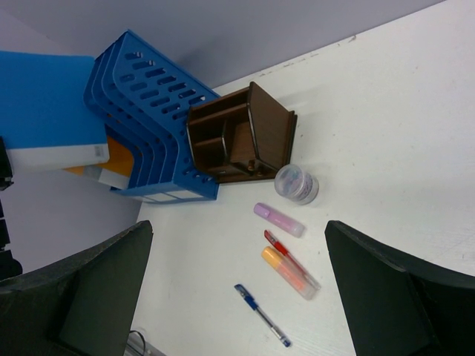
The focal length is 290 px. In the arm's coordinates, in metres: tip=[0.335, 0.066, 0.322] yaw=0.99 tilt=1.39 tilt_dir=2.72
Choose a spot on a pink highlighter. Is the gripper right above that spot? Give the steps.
Pink highlighter: pixel (274, 216)
Where the gripper would land: (412, 288)
Gap right in the image ≈ -0.194 m
Gap up in the image ≈ 0.144 m
Image right, in the arm's axes = (cos(yaw), sin(yaw)) = (cos(0.99), sin(0.99)) = (0.549, 0.836)
Image up, in the arm's axes = (-sin(yaw), cos(yaw)) = (-0.836, 0.549)
Move = gap right * image right + gap up * image up = -0.194 * (0.549, 0.836) + 0.144 * (-0.836, 0.549) = (-0.227, -0.083) m
Goal = tip + move = (0.335, 0.066) + (-0.227, -0.083) = (0.108, -0.017) m
Distance to move = sqrt((-0.227)^2 + (-0.083)^2) = 0.242 m
Lined up (within 0.02 m)? 0.242 >= 0.02, so no
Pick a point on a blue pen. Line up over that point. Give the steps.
Blue pen: pixel (238, 287)
Where the gripper would land: (412, 288)
Gap right in the image ≈ -0.293 m
Gap up in the image ≈ 0.031 m
Image right, in the arm's axes = (cos(yaw), sin(yaw)) = (cos(0.99), sin(0.99)) = (0.549, 0.836)
Image up, in the arm's axes = (-sin(yaw), cos(yaw)) = (-0.836, 0.549)
Move = gap right * image right + gap up * image up = -0.293 * (0.549, 0.836) + 0.031 * (-0.836, 0.549) = (-0.187, -0.228) m
Goal = tip + move = (0.335, 0.066) + (-0.187, -0.228) = (0.148, -0.162) m
Distance to move = sqrt((-0.187)^2 + (-0.228)^2) = 0.295 m
Lined up already (within 0.02 m)? 0.295 >= 0.02, so no
